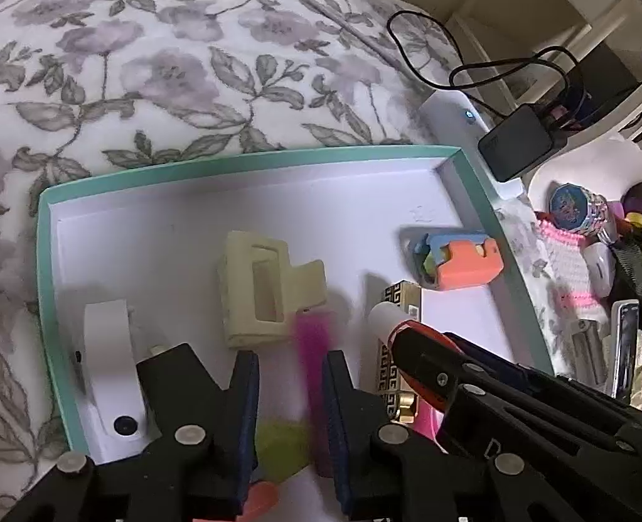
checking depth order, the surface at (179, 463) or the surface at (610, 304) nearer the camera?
the surface at (179, 463)

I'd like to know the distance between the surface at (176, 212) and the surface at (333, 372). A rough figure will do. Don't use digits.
one hundred forty-two millimetres

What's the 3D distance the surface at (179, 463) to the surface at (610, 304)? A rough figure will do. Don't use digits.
five hundred thirty millimetres

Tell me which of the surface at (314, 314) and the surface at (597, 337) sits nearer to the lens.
the surface at (314, 314)

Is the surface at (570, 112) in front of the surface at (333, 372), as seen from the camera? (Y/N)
N

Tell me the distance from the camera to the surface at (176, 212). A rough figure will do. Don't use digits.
two hundred four millimetres

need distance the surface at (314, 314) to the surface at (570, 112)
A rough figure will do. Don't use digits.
two hundred forty-two millimetres

